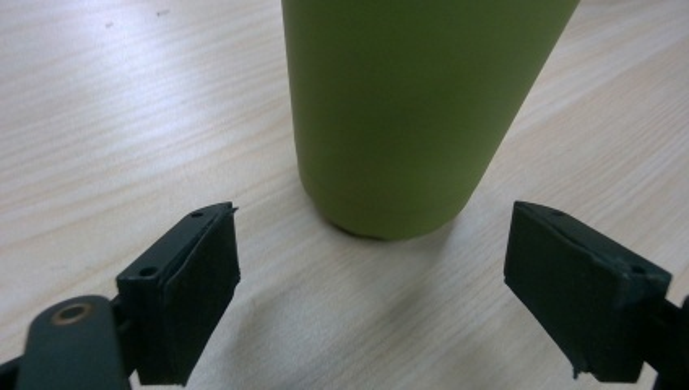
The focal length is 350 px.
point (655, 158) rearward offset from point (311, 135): 0.07 m
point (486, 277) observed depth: 0.13 m
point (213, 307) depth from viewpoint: 0.08 m
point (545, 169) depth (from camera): 0.16 m
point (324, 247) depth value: 0.13 m
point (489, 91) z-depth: 0.08 m
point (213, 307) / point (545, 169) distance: 0.15 m
